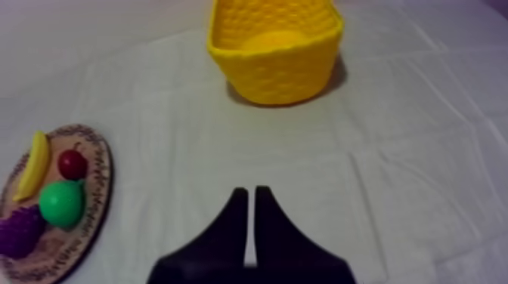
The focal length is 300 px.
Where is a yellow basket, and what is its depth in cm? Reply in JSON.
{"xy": [274, 36], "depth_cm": 51.9}
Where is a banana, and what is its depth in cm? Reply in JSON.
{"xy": [38, 165], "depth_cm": 40.5}
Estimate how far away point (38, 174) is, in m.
0.41
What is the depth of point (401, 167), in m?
0.33
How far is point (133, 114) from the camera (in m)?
0.47
